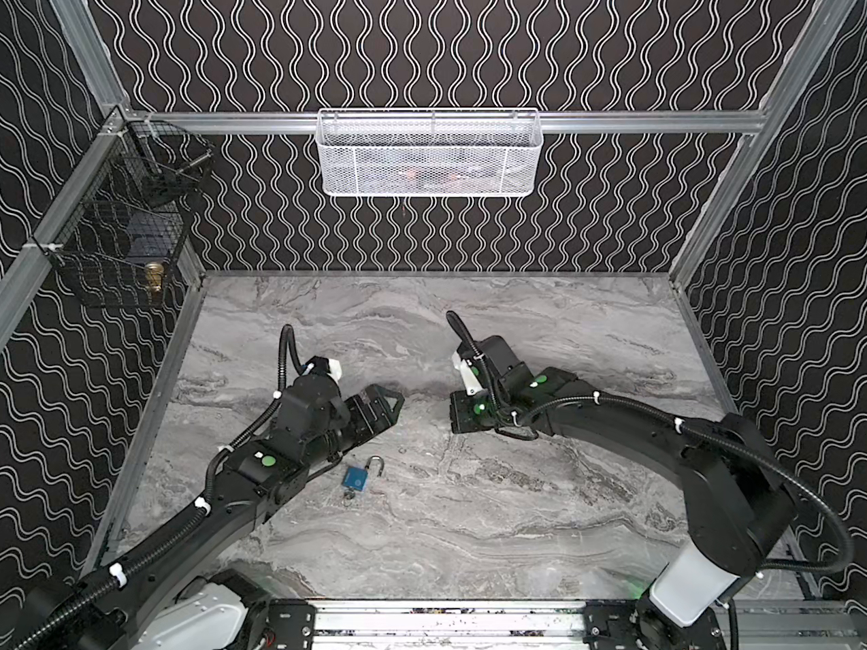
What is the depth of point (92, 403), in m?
0.865
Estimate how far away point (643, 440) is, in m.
0.525
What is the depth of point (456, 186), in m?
0.915
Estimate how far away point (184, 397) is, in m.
1.015
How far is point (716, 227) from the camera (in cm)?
111.6
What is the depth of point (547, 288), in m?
1.202
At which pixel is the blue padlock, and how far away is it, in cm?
(355, 478), 90.2 cm
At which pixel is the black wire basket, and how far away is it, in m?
(120, 243), 0.945 m
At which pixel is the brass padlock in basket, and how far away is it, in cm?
(154, 270), 82.2 cm
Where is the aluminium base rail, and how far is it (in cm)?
(305, 634), 75.2 cm
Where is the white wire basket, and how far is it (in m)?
(494, 157), 0.958 m
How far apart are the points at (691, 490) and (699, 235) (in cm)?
83.2
